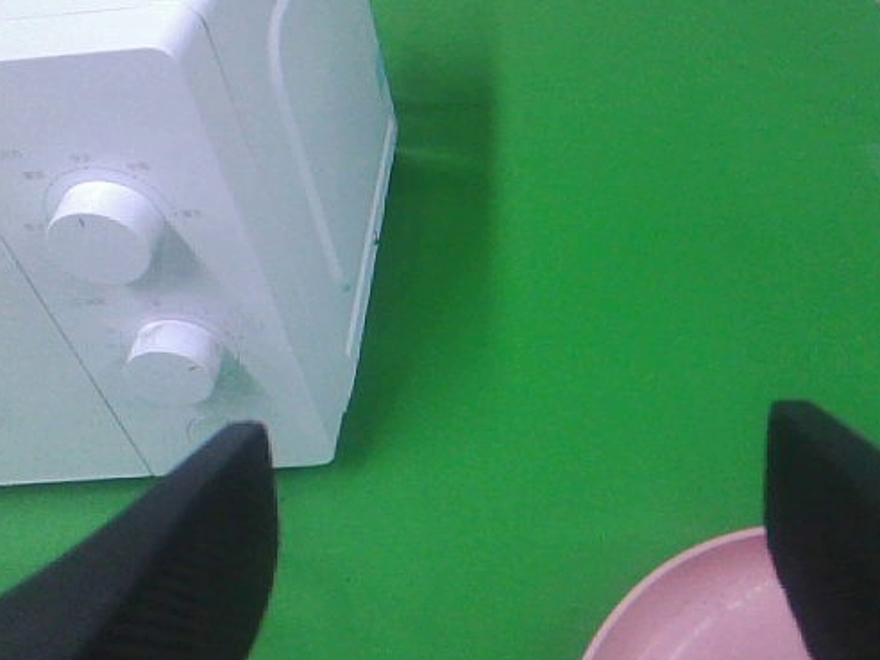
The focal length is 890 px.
Q1. Which side edge, right or left, could the microwave at pixel (167, 115) reach only after the longer sideways trip? Return JSON.
A1. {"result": "right"}

Q2. To make the centring error on the pink plate at pixel (707, 630) worse, should the camera be rotated left or right? Return JSON.
A2. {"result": "left"}

